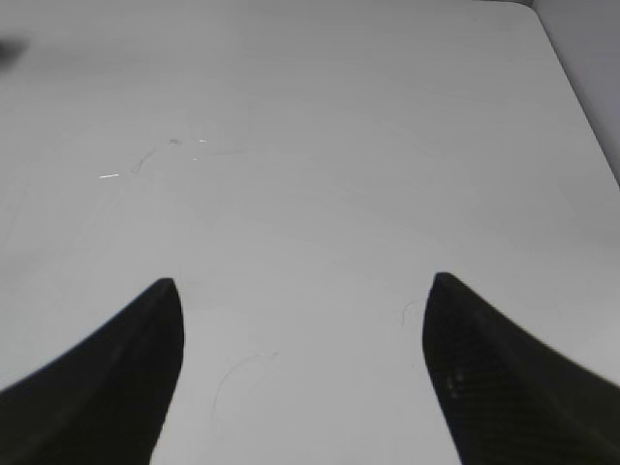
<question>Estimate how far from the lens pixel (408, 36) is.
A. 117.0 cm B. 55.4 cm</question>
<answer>B.</answer>
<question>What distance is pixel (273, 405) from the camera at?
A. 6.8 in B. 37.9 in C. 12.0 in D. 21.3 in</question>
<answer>C.</answer>
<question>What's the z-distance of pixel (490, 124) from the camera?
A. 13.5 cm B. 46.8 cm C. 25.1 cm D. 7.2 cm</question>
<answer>B.</answer>
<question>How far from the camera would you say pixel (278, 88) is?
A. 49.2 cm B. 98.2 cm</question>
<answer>A.</answer>
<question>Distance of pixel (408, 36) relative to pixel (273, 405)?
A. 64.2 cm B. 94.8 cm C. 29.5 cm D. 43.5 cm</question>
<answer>D.</answer>
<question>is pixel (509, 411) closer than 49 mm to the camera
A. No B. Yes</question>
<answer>A.</answer>
